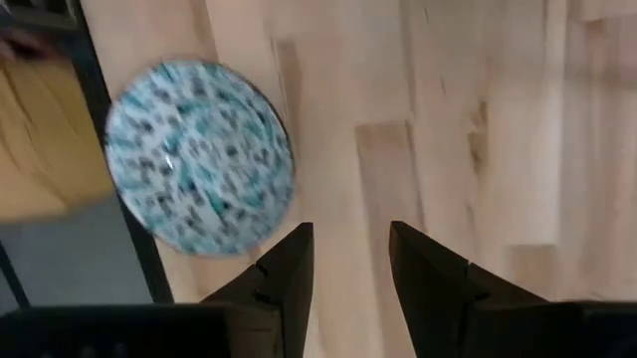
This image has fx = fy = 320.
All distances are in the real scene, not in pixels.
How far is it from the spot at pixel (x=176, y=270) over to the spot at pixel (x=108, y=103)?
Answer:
Best guess: 0.150 metres.
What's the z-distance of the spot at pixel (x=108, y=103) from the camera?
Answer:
Close to 0.251 metres.
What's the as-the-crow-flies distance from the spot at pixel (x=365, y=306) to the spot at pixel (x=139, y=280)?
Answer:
Just about 1.263 metres.
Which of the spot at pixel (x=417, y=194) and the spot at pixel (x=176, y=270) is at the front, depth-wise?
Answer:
the spot at pixel (x=417, y=194)
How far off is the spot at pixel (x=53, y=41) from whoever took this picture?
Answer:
Depth: 0.230 metres.
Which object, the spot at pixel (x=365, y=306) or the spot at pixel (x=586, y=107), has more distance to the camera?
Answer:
Probably the spot at pixel (x=365, y=306).
